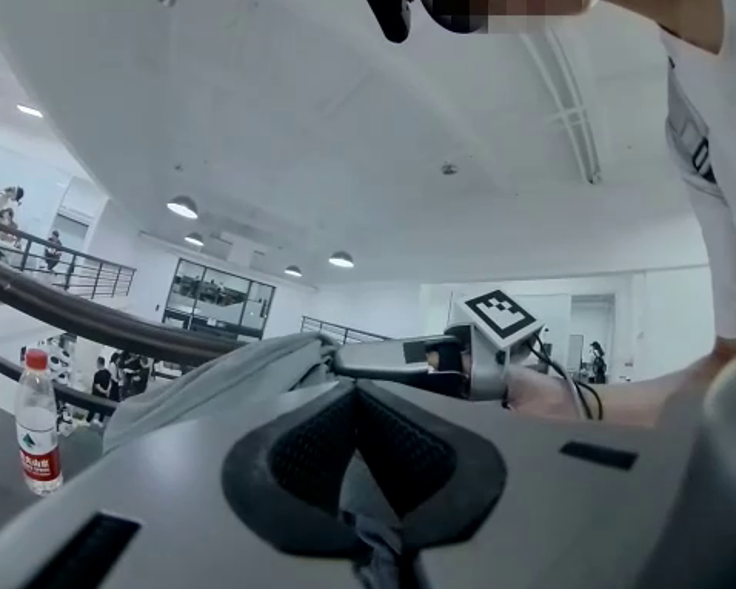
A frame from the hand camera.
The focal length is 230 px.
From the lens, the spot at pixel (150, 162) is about 284 centimeters away.
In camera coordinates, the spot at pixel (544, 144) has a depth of 213 centimeters.
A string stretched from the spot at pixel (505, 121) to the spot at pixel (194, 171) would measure 501 centimeters.
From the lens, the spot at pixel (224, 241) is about 506 centimeters away.
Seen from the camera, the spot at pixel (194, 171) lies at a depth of 324 centimeters.
